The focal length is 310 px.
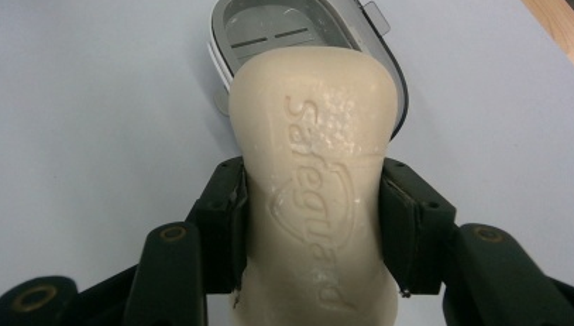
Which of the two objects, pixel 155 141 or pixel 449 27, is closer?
pixel 155 141

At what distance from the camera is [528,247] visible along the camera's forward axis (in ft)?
0.69

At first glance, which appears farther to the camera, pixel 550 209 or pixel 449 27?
pixel 449 27

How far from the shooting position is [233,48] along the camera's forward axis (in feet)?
0.59

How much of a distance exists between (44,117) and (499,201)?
320 millimetres

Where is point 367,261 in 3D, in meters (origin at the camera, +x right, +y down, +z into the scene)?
(0.019, 0.023, 0.073)

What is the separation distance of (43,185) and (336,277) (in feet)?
0.70

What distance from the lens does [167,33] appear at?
0.22 meters

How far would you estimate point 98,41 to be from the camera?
0.720 ft

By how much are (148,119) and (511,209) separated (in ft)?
0.85

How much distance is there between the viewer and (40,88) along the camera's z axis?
21.0cm

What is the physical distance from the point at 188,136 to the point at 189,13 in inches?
3.78

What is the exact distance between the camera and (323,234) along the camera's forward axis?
0.232ft

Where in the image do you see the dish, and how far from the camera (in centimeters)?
(296, 30), 19.9 centimeters

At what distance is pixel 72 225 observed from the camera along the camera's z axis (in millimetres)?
193

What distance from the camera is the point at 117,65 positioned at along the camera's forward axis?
0.711 feet

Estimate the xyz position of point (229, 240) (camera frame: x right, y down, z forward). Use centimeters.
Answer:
(-1.3, 1.7, 6.8)

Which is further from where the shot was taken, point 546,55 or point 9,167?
point 546,55
